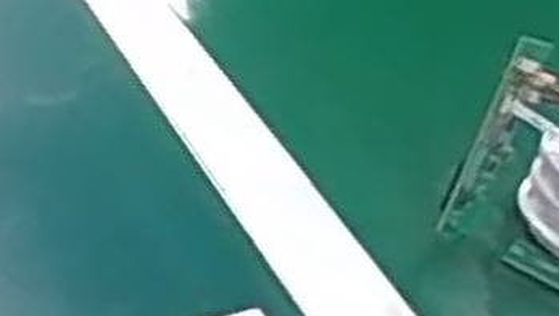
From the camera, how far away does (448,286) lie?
0.49 metres

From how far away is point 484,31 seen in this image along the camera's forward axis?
126.8cm

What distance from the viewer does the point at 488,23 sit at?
1.25 meters

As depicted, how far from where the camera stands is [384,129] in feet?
5.50

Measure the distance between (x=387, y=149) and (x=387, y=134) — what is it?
21 mm

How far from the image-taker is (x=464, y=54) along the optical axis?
53.57 inches

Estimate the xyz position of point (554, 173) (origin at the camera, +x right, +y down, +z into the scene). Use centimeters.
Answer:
(10.3, 0.6, 46.9)

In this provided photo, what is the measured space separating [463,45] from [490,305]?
2.922ft

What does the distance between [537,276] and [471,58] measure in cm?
89.8

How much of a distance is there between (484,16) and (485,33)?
0.02m

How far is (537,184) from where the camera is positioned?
47.9 cm

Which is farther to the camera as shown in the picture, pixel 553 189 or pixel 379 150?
pixel 379 150

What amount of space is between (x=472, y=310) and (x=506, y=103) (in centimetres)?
8.4

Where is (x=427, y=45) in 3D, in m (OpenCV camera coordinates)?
(0.172, -0.131, 1.432)

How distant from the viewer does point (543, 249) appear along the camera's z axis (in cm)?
47.9

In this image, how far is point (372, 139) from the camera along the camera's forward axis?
1726mm

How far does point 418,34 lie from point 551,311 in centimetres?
98.9

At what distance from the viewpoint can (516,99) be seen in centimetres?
46.1

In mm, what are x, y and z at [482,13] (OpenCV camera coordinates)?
(207, -148, 1264)
